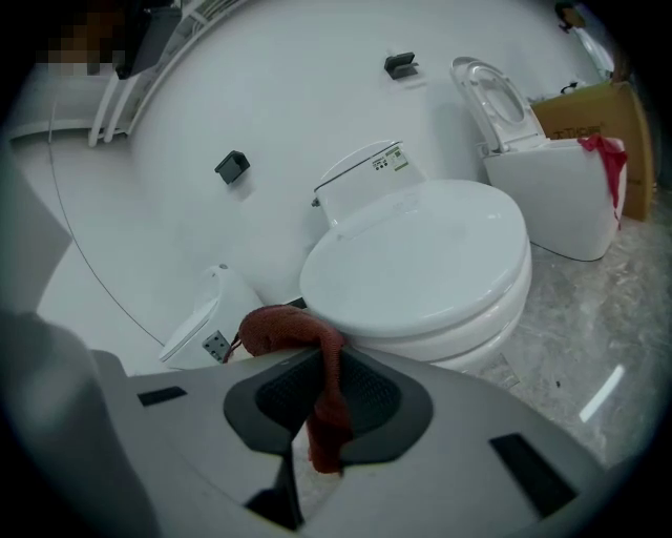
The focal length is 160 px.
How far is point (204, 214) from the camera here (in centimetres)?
93.8

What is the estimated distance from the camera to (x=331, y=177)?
0.538 metres

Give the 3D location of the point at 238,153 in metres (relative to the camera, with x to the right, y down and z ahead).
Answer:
(-0.571, -0.657, 0.724)

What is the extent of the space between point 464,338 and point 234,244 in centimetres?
124.3

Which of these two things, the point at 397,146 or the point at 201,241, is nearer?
the point at 397,146

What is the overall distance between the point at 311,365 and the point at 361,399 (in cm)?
3.6

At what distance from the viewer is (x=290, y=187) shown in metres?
0.843

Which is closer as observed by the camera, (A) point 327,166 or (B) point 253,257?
(A) point 327,166

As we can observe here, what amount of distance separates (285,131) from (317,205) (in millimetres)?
576

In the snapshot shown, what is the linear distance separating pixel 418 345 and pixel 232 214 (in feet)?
3.906

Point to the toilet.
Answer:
(420,263)

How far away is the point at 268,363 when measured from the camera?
0.074m

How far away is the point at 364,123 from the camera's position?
0.665 meters

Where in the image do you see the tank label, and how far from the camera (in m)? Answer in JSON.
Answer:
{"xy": [392, 159], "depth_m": 0.461}

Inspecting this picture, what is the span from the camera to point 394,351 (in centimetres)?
10.7

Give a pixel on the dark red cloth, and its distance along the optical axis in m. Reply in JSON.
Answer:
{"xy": [280, 323], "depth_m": 0.103}

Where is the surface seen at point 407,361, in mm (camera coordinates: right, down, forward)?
(39, 53, 75)

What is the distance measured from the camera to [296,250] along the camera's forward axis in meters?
0.993

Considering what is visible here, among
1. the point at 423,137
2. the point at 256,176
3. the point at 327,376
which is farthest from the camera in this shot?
the point at 256,176

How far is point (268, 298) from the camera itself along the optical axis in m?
1.164
